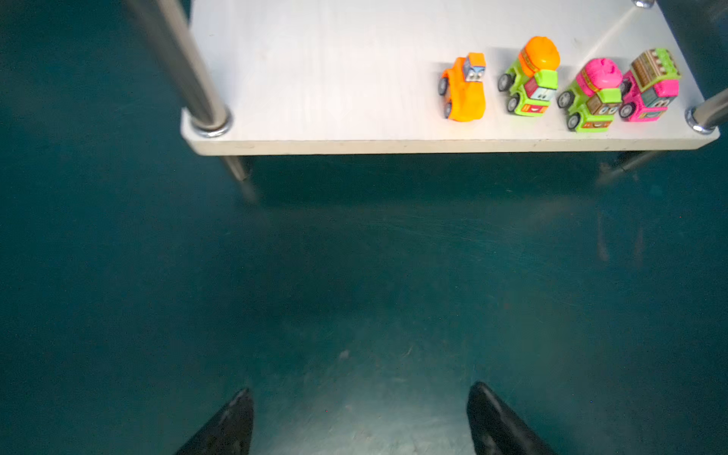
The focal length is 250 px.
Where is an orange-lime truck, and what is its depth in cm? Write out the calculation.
Position in the image: (529, 79)
Endpoints: (513, 62), (554, 95)
Size in pixels = sqrt((554 - 513)**2 + (95 - 62)**2) = 53 px
Real size ~ 4.4 cm
Depth = focal length * real size / size in pixels = 250 * 4.4 / 53 = 20.8 cm
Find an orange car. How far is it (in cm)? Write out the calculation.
Position in the image: (461, 81)
Endpoints: (438, 86), (482, 87)
Size in pixels = sqrt((482 - 438)**2 + (87 - 86)**2) = 44 px
Real size ~ 3.6 cm
Depth = focal length * real size / size in pixels = 250 * 3.6 / 44 = 20.5 cm
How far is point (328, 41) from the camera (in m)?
0.223
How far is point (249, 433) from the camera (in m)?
0.088
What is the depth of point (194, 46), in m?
0.144
